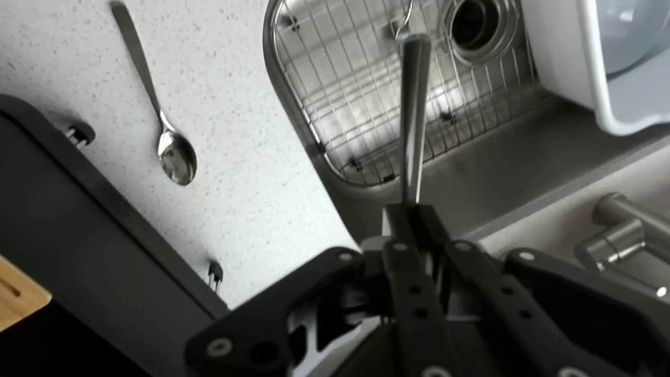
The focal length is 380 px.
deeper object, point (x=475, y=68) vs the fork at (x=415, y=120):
point (x=475, y=68)
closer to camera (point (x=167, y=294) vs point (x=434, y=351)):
point (x=434, y=351)
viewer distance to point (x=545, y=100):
71.4 centimetres
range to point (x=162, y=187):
38.5 centimetres
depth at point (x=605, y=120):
53.8 centimetres
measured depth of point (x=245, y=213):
42.0 centimetres
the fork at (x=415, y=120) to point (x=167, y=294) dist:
25.7 centimetres
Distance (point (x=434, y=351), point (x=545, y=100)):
76.2 centimetres
